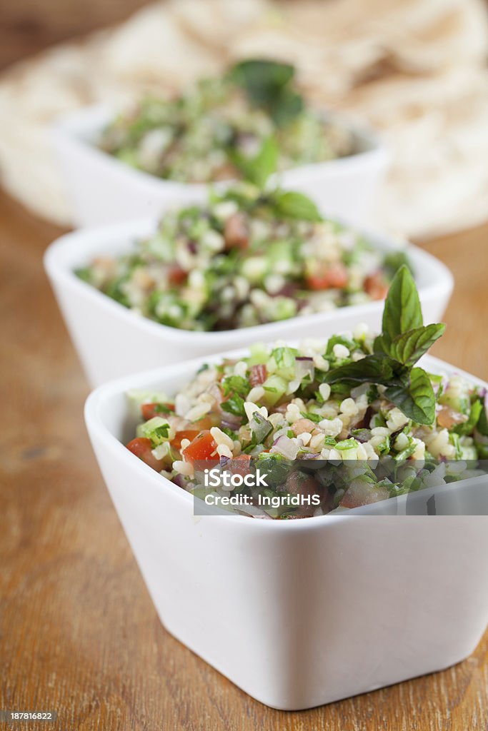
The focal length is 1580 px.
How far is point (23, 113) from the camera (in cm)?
69.1
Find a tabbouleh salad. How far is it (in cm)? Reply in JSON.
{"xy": [246, 262], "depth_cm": 48.0}
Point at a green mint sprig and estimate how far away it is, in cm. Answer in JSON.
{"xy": [399, 354], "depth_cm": 38.3}
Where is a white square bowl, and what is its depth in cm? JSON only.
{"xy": [161, 343], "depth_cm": 45.3}
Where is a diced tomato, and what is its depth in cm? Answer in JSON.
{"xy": [363, 494], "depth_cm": 36.3}
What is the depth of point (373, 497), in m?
0.362
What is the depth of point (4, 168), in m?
0.702
